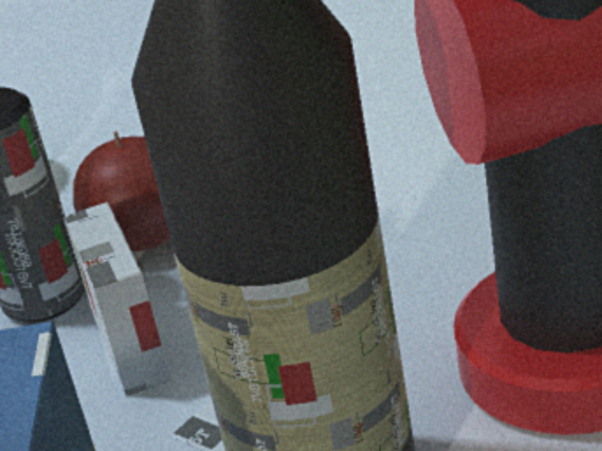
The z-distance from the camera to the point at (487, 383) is 703 mm.
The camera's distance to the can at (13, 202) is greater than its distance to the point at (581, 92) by 197 mm.
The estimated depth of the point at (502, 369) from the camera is 694 mm.
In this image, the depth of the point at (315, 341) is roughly 589 mm.
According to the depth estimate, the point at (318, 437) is 616 mm from the camera.
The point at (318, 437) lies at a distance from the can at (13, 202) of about 276 mm.
